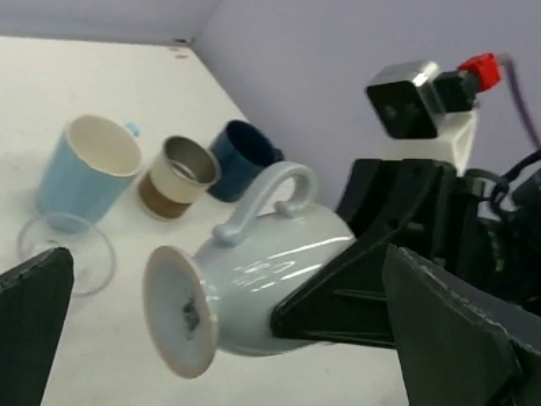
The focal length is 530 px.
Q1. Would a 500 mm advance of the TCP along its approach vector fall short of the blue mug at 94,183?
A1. No.

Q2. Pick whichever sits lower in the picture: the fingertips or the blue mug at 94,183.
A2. The fingertips.

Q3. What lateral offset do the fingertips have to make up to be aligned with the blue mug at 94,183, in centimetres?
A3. 13.7 cm to the left.

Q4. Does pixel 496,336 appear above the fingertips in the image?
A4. No.

